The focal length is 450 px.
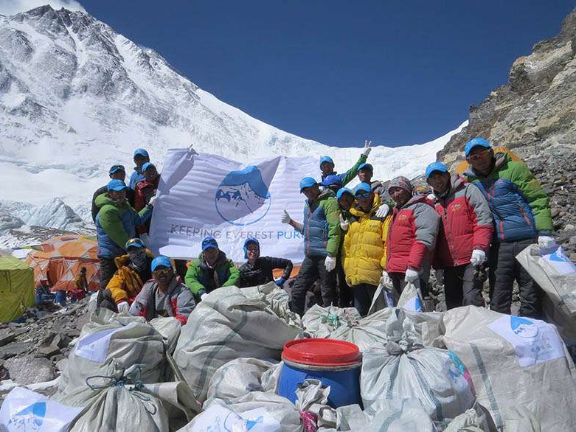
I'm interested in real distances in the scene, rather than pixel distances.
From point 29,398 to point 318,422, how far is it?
4.93 ft

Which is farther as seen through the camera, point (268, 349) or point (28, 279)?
point (28, 279)

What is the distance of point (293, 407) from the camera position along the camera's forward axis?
6.69 ft

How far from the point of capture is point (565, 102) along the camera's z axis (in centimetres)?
1746

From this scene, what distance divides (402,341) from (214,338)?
45.9 inches

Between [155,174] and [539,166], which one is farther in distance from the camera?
[539,166]

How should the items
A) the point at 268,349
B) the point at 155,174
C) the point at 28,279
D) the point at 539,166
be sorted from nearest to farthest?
the point at 268,349 → the point at 155,174 → the point at 539,166 → the point at 28,279

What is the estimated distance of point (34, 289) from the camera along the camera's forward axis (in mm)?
14251

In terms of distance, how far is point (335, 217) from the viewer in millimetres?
4614

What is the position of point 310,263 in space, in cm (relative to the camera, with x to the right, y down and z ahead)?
(24, 52, 483)

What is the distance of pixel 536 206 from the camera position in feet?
11.5

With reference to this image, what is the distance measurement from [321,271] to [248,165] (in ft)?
6.98

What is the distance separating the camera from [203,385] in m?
2.76

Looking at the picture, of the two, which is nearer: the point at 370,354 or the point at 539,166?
the point at 370,354

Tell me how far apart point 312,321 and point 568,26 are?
31.1 m

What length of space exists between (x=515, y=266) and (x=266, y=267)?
7.91 feet

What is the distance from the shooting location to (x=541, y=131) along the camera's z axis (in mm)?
17633

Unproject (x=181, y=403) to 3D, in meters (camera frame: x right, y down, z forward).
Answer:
(-0.59, 1.04, 2.46)

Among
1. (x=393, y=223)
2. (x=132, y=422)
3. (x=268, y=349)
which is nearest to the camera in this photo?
(x=132, y=422)

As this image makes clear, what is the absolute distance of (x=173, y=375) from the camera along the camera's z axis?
2.79m

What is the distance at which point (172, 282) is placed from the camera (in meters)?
3.95

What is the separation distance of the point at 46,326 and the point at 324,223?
5.29 metres

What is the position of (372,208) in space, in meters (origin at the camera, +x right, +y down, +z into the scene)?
(0.83, -0.07, 4.38)
